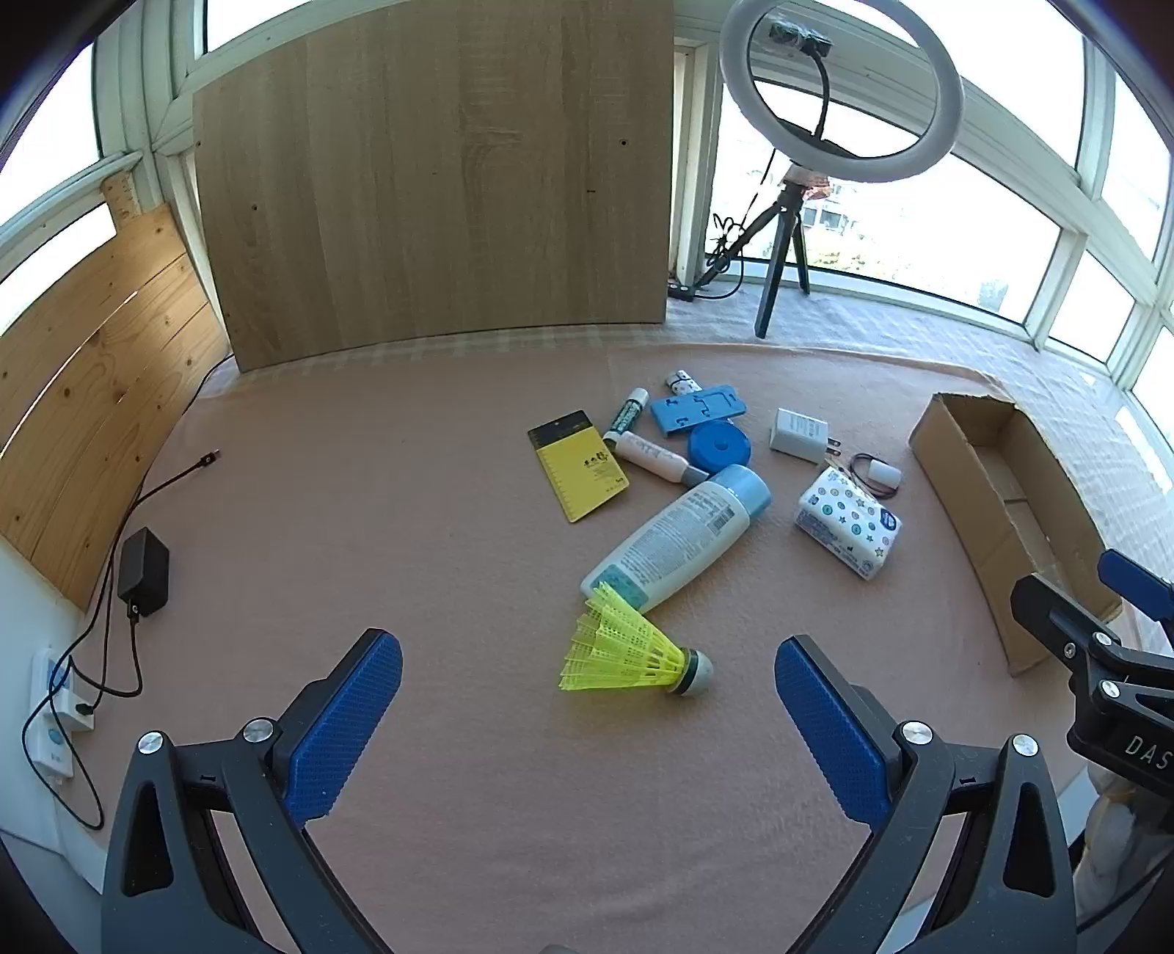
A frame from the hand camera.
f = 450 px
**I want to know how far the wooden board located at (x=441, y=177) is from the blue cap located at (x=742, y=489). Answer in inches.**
16.2

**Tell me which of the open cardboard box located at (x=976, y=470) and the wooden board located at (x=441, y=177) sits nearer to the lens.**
open cardboard box

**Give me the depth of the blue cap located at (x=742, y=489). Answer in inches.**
11.6

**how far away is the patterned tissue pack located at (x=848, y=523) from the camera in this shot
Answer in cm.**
27.8

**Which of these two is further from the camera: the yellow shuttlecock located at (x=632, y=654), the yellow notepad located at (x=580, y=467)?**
yellow notepad

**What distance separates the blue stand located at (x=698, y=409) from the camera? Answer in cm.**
36.8

